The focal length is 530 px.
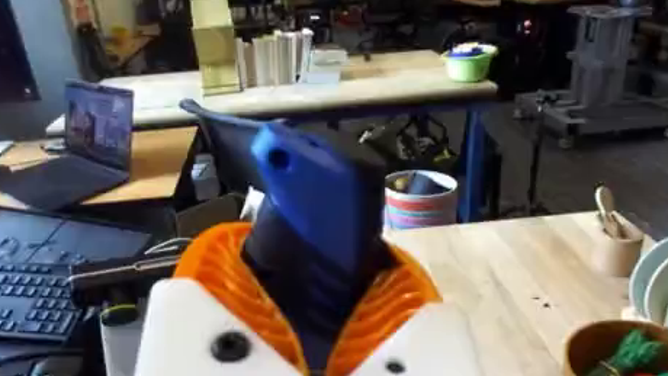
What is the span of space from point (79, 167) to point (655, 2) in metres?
4.070

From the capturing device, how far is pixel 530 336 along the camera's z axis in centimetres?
66.1

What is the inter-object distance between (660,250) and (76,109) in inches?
58.02

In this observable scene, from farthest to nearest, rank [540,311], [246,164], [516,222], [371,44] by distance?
1. [371,44]
2. [246,164]
3. [516,222]
4. [540,311]

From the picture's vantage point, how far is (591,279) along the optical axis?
0.769 meters

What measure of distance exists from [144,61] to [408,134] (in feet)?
7.340

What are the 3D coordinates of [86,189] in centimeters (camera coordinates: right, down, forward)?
(-65.1, 0.4, 137.0)

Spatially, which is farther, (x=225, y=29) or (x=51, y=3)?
(x=51, y=3)

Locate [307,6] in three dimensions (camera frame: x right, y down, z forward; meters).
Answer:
(-0.264, -1.754, 5.179)

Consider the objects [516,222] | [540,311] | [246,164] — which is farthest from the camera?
[246,164]

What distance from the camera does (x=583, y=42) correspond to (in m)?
3.808

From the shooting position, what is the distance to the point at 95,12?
117.92 inches

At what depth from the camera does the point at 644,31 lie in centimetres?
392.3

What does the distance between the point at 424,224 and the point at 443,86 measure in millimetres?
1343

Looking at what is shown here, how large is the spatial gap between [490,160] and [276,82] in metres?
1.049

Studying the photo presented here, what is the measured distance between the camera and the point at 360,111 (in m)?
2.181

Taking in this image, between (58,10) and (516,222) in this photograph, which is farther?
(58,10)

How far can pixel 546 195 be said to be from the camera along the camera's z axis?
295.5 centimetres

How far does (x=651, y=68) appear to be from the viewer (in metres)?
4.081

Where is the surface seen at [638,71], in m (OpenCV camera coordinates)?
(2.292, -0.876, 4.146)

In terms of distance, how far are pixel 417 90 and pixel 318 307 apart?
210.0cm

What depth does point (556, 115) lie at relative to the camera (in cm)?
371.7

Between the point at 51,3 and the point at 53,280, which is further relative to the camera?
the point at 51,3
